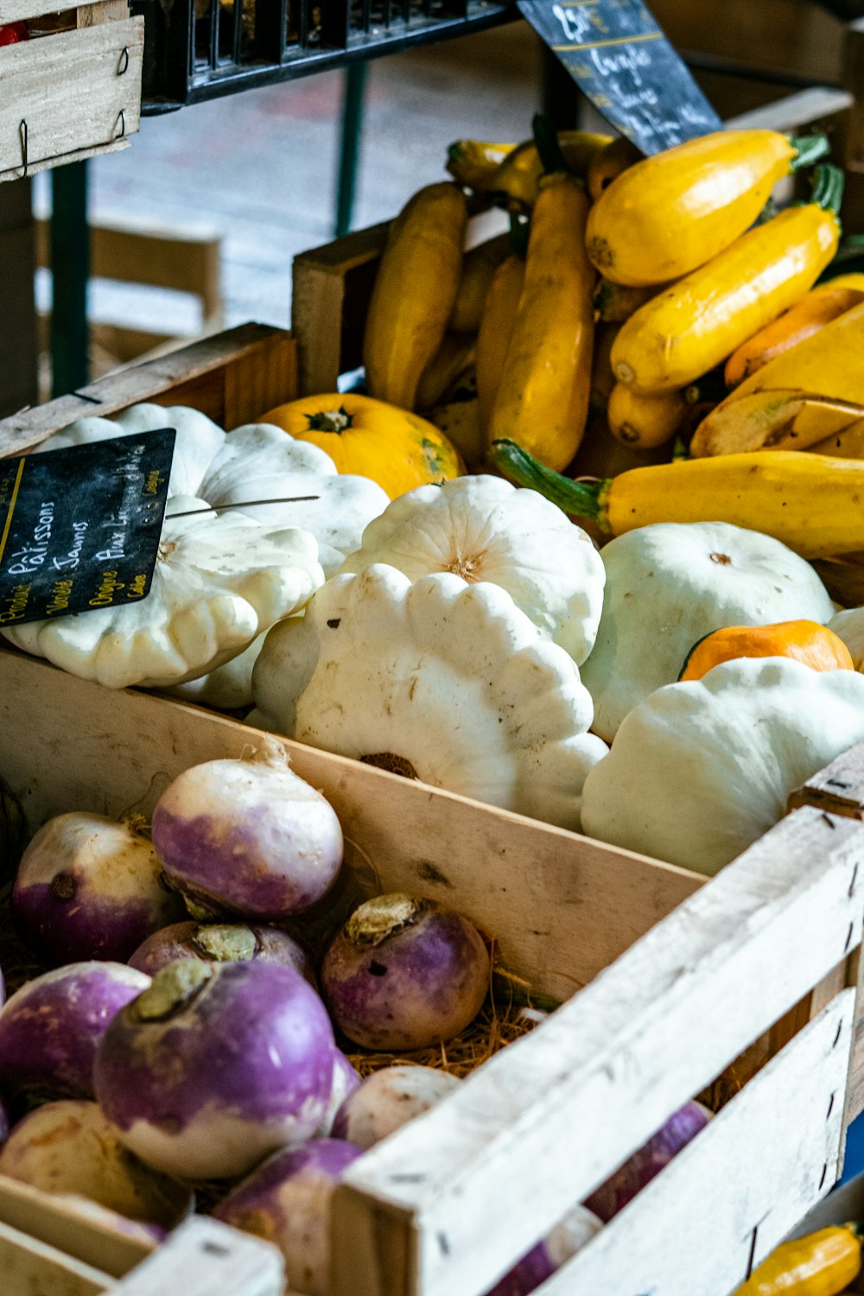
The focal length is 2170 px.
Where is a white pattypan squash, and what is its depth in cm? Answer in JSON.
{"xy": [434, 689], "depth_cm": 92.0}
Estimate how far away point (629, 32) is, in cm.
126.9
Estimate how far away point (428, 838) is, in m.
0.889
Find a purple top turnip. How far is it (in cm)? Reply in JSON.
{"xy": [218, 1068], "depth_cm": 75.4}
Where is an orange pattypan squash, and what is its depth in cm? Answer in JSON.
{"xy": [371, 438], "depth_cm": 115.1}
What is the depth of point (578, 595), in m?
0.975
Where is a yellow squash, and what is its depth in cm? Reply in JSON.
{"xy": [549, 332], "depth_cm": 117.8}
